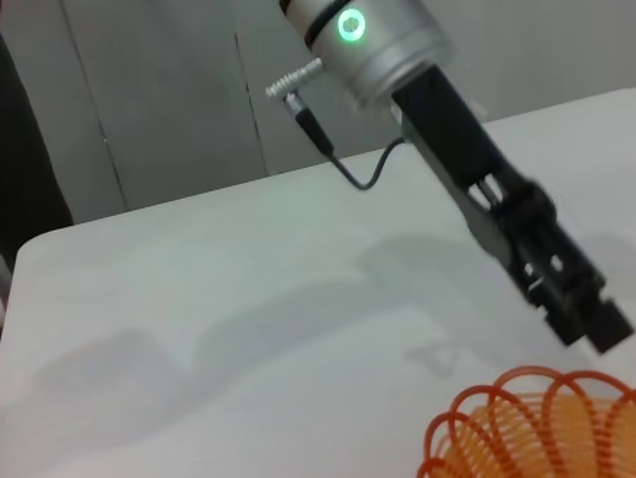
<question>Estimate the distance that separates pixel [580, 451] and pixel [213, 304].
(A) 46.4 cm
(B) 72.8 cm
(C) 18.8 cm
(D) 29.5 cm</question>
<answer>D</answer>
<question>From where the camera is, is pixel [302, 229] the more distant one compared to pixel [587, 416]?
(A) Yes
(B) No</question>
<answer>A</answer>
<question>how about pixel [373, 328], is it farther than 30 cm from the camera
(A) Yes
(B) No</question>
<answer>A</answer>
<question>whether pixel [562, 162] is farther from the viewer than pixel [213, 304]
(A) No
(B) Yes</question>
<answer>B</answer>
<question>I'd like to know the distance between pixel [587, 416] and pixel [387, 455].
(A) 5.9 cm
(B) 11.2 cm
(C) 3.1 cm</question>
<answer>B</answer>
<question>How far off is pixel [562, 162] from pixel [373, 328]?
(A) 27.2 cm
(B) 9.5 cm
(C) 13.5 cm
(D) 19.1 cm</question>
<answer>A</answer>
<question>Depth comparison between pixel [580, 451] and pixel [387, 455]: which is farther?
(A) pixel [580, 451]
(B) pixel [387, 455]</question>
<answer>B</answer>
